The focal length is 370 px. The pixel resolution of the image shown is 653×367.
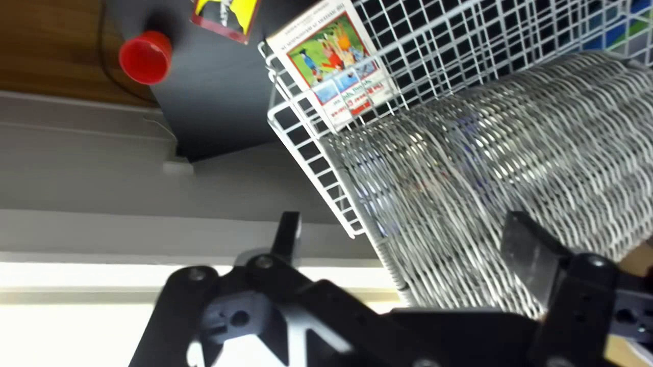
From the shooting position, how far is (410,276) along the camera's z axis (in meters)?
0.263

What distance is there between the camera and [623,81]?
328 mm

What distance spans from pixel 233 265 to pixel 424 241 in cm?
46.4

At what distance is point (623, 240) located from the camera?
28.4cm

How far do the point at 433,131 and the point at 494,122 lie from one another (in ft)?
0.167

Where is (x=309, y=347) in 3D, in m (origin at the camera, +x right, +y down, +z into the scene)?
(-0.005, 0.043, 0.099)

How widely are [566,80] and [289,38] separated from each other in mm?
383

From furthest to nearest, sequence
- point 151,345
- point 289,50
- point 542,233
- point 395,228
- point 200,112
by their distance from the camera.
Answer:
point 200,112, point 289,50, point 395,228, point 542,233, point 151,345

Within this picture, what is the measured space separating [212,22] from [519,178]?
0.639m

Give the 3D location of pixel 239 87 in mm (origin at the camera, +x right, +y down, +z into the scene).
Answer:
(-192, -209, 803)

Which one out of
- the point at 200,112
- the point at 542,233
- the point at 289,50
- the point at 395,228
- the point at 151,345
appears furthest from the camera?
the point at 200,112

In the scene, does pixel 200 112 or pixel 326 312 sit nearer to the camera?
pixel 326 312

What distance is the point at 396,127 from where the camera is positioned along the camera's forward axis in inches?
12.73

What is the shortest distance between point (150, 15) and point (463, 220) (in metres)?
0.697

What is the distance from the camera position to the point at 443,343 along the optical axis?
0.085 m

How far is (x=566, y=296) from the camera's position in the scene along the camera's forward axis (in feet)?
0.301

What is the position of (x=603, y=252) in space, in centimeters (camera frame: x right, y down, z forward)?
(20.6, 5.0, 28.0)

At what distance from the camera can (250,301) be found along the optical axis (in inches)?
4.45

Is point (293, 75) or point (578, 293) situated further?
point (293, 75)

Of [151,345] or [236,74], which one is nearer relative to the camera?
[151,345]

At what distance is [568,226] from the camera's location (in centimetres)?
27.3

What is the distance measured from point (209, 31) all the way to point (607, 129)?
674 mm

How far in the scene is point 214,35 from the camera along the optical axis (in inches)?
28.83
